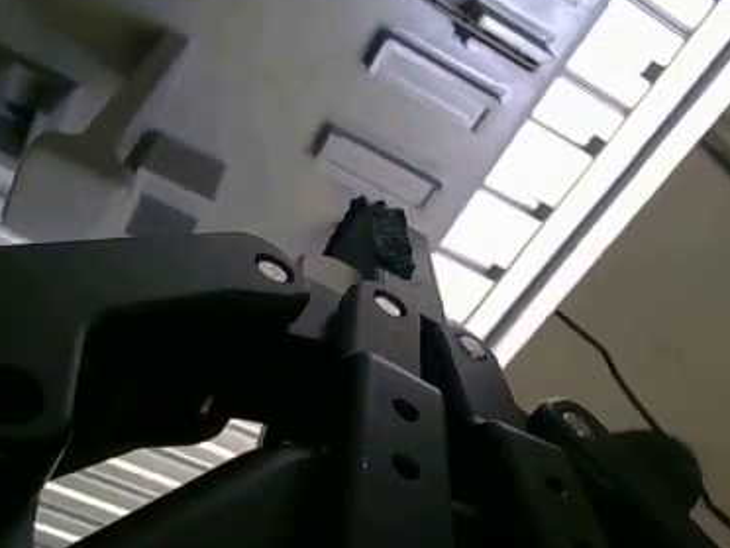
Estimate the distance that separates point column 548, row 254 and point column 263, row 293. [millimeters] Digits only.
307
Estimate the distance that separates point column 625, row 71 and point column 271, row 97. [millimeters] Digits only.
155
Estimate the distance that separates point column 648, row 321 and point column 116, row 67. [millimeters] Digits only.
1262
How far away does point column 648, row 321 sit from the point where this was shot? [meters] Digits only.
1.414
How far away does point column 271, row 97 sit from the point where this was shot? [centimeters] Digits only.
33.6
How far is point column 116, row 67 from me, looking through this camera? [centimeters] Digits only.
33.0
